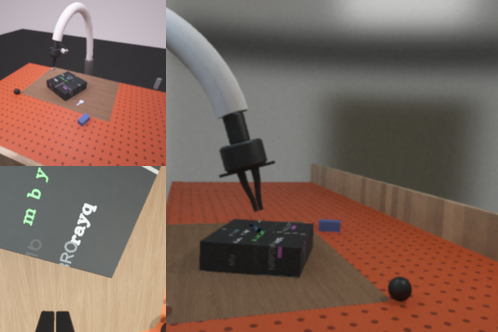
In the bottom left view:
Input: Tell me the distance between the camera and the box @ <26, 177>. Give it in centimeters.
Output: 17.5
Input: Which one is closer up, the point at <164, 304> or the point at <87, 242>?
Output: point at <87, 242>
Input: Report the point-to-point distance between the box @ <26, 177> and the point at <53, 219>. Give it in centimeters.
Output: 3.9
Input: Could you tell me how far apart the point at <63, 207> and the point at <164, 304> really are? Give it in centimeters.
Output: 26.3
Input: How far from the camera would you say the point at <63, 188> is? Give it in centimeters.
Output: 18.9
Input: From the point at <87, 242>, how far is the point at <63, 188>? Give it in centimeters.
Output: 5.4
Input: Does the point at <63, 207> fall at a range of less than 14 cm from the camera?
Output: No.
